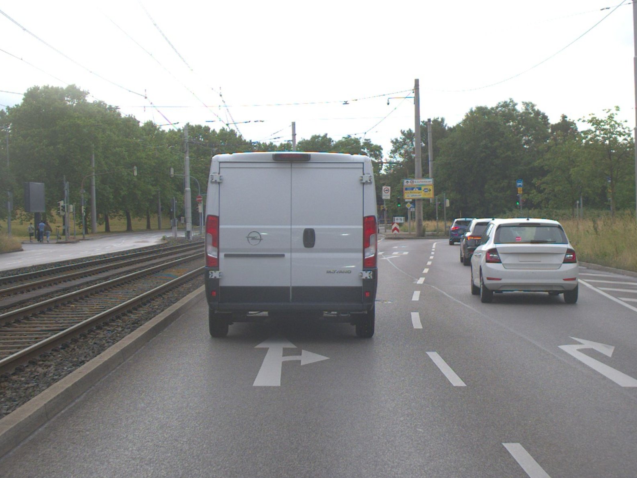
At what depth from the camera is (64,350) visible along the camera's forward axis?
51.1 feet

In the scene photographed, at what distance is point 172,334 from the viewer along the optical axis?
56.1 feet

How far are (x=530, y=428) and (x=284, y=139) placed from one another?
6362 mm

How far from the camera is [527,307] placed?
877 inches

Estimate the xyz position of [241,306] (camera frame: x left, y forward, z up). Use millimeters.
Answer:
(861, 15398, -748)

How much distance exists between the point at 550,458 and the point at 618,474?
541mm

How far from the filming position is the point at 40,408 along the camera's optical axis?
32.4 ft

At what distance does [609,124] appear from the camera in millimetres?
65961

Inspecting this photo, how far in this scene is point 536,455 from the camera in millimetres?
8684

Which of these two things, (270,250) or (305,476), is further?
(270,250)

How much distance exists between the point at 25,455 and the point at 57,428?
98cm

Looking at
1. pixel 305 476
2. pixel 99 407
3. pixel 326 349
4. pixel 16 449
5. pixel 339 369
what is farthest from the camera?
pixel 326 349

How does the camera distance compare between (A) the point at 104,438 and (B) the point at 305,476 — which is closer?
(B) the point at 305,476

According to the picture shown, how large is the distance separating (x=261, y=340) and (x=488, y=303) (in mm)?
8207

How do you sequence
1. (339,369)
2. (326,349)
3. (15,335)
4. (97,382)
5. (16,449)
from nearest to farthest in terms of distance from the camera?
1. (16,449)
2. (97,382)
3. (339,369)
4. (326,349)
5. (15,335)

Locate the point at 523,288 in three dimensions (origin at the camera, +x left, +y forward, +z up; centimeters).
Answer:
(-337, 2265, -81)

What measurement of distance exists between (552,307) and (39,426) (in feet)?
47.2

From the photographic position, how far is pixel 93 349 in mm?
15043

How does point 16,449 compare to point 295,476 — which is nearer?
point 295,476

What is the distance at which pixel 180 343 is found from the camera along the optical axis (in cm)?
1582

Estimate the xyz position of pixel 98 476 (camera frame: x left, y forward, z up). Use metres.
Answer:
(1.27, 7.97, -1.36)

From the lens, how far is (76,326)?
19030 mm

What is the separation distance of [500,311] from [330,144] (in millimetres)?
6824
